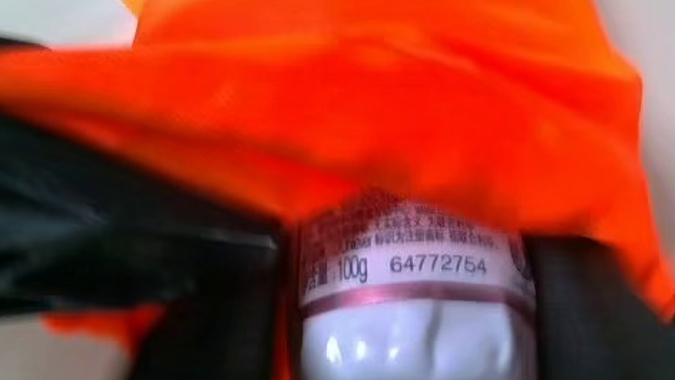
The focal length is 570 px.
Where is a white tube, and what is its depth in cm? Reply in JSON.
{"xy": [413, 326], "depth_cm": 6.5}
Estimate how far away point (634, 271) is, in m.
0.074
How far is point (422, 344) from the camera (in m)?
0.065
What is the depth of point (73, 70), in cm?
6.5
